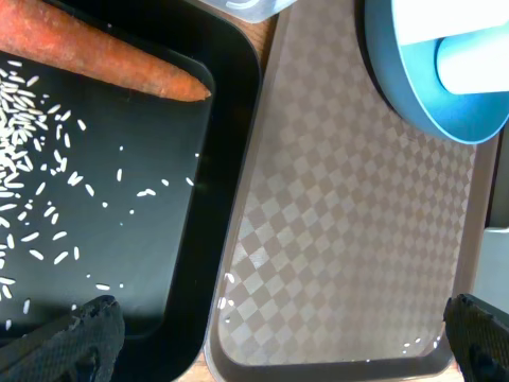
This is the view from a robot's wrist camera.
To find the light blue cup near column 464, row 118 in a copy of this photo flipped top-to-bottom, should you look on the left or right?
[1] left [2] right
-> 2
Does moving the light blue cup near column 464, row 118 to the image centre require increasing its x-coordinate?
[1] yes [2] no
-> 2
